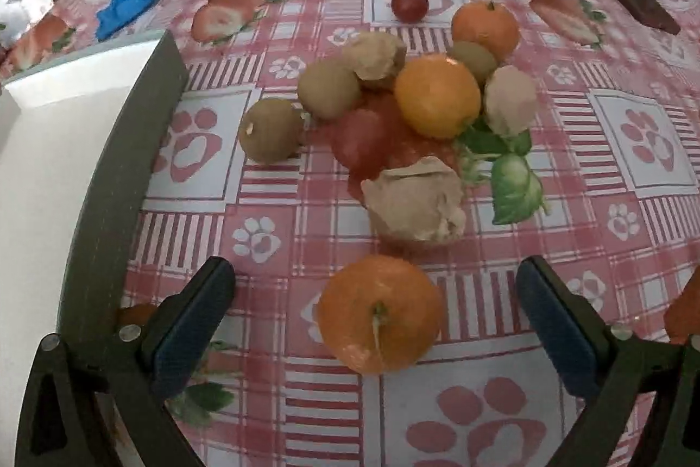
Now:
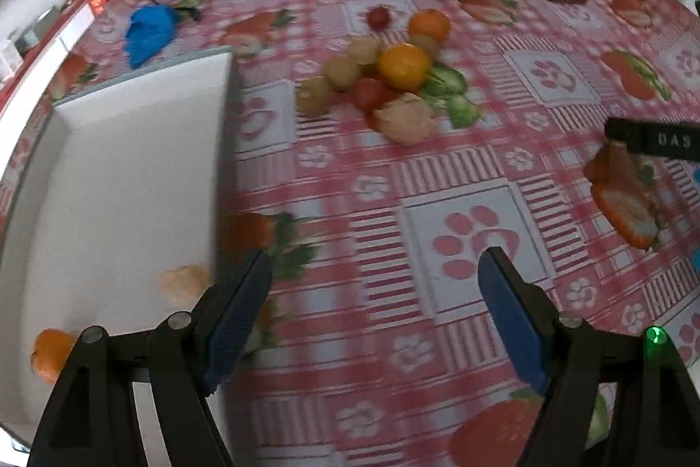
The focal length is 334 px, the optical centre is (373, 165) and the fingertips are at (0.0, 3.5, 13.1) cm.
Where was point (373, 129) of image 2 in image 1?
[360, 202]
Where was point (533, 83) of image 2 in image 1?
[624, 151]
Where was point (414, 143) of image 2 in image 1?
[423, 246]
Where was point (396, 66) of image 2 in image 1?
[420, 93]
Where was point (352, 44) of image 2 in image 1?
[360, 41]
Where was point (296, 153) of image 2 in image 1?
[229, 224]
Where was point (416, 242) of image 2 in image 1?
[382, 423]
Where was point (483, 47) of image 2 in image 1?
[560, 75]
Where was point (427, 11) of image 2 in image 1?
[485, 4]
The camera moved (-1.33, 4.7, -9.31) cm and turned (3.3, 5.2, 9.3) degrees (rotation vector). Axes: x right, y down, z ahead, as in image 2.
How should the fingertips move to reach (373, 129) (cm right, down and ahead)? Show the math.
In image 1: (360, 202)
Lens distortion: small
Corrected for the turn = (360, 202) rotated by (-3.3, -5.2, -9.3) degrees = (337, 226)
Shift in y = 226 − 129 = 97 px
Pixels from centre = 226 − 165 = 61 px
Depth = (focal length × move down − pixels from centre × move ahead) ÷ shift = (334 × 4.7 − 61 × (-9.31)) ÷ 97 = (1569.8 − (-567.91)) ÷ 97 = 2137.71 ÷ 97 = 22.0 cm
Right of the camera = (x − centre x) × depth ÷ focal length = (373 − 373) × 22.0 ÷ 334 = 0.0 cm
Down from the camera = (y − centre y) × depth ÷ focal length = (129 − 165) × 22.0 ÷ 334 = -2.4 cm
Offset = (right, down, depth) − fingertips = (0.0, -2.4, 22.0) − (0.0, 3.5, 13.1) = (0.0, -5.9, 8.9) cm
Is that point where the fingertips would close? no
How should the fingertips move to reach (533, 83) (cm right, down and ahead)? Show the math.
In image 1: (624, 151)
Lens distortion: significant, but it mostly cancels in the depth
Corrected for the turn = (624, 151) rotated by (-3.3, -5.2, -9.3) degrees = (575, 135)
Shift in y = 135 − 83 = 52 px
Pixels from centre = 135 − 165 = -30 px
Depth = (focal length × move down − pixels from centre × move ahead) ÷ shift = (334 × 4.7 − (-30) × (-9.31)) ÷ 52 = (1569.8 − 279.3) ÷ 52 = 1290.5 ÷ 52 = 24.8 cm
Right of the camera ≈ 13.2 cm
Down from the camera ≈ -6.7 cm
Offset = (right, down, depth) − fingertips = (13.2, -6.7, 24.8) − (0.0, 3.5, 13.1) = (13.2, -10.2, 11.7) cm
Is that point where the fingertips would close? no
